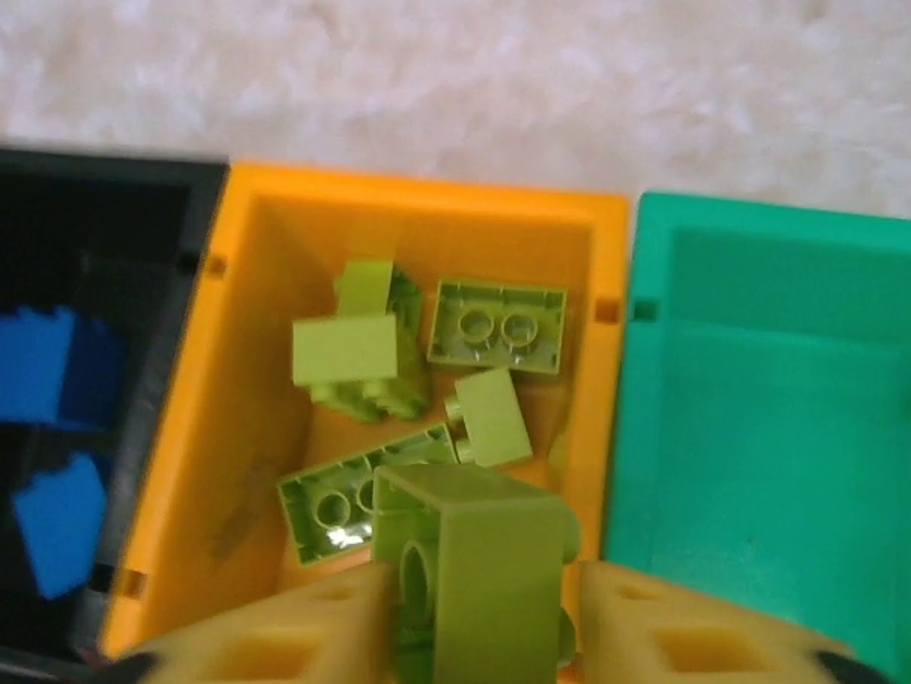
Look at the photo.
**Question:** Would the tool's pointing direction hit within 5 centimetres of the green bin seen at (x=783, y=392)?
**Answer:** No.

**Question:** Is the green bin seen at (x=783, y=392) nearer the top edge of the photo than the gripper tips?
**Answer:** Yes.

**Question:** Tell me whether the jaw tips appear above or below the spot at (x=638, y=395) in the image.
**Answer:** Below.

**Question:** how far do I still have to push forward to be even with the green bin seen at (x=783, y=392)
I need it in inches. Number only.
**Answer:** 4.9

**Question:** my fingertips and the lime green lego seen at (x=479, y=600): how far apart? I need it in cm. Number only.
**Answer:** 1.5

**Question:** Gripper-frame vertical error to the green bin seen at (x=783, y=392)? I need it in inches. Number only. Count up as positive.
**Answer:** -1.2

